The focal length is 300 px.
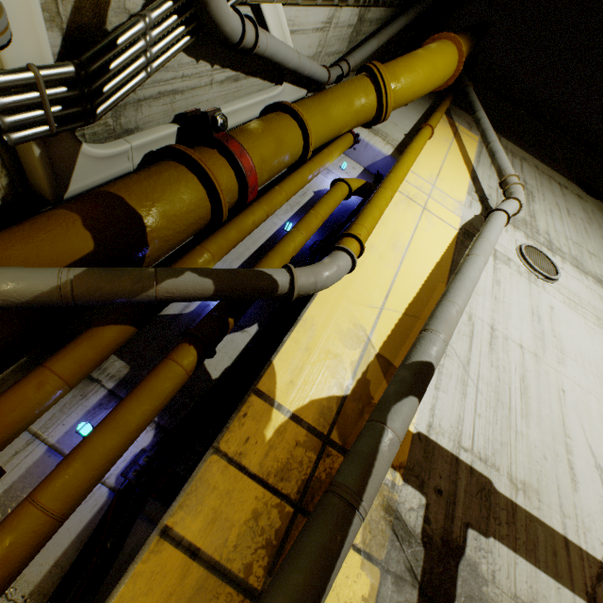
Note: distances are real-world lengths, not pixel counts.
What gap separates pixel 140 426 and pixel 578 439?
166 inches

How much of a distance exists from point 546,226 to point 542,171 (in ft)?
12.3

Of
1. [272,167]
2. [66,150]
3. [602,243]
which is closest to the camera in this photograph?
[66,150]

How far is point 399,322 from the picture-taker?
3.20 metres

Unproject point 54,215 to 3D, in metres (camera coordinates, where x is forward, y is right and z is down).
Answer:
(2.18, -1.79, -0.62)

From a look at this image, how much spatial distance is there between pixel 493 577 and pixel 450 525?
1.31 ft

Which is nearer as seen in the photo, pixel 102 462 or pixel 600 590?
pixel 102 462

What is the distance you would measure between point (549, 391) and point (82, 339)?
462cm

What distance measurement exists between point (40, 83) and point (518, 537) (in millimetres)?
4633

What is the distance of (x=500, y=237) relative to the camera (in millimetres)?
5254

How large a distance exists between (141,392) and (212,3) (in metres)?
2.97

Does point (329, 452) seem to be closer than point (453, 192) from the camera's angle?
Yes

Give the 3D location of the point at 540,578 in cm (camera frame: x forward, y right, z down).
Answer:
(223, 177, 206)

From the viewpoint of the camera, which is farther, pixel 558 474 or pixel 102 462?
pixel 558 474

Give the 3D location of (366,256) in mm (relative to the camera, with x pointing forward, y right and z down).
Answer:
(3615, 774, -537)

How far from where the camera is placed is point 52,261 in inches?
79.4

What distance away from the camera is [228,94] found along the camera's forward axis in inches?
149

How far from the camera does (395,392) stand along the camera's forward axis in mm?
2115

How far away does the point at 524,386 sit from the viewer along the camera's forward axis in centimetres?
334

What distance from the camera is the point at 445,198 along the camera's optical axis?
5.34 m

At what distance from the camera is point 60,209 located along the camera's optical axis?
7.35ft

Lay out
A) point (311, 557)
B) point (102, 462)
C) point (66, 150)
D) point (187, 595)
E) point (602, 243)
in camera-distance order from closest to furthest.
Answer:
point (311, 557)
point (187, 595)
point (102, 462)
point (66, 150)
point (602, 243)

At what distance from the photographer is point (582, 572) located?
2.38 metres
